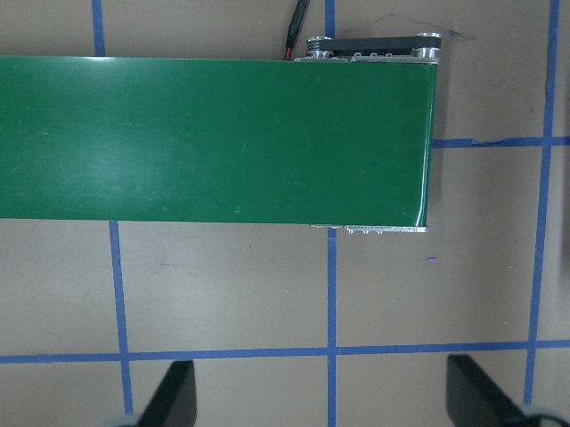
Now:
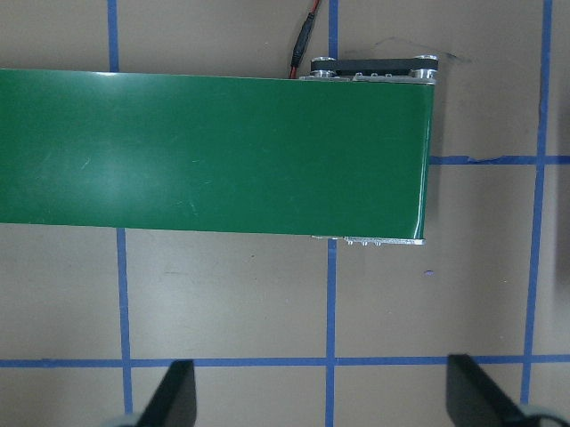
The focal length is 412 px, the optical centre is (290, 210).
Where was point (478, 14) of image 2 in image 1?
out of view
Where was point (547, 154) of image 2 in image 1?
[553, 135]
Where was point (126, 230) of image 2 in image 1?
[120, 223]
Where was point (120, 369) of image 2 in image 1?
[118, 363]
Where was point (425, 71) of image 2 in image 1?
[427, 50]
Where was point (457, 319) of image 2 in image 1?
[460, 306]
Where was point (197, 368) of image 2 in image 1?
[197, 361]
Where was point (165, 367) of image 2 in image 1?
[164, 363]
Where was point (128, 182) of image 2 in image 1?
[119, 173]
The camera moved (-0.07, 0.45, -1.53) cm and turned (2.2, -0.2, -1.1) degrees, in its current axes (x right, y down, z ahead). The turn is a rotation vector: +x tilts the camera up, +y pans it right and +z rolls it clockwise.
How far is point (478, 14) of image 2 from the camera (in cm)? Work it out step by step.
Match in image 1: out of view, so can't triangulate
Depth ≈ 45.5 cm
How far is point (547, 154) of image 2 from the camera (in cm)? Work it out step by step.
Match in image 1: (553, 135)
Lens distortion: small
With the camera's turn undone = (553, 135) rotated by (-2.2, 0.2, 1.1) degrees = (555, 156)
Shift in x = 555 − 547 = 8 px, too small to triangulate
Depth ≈ 47.2 cm
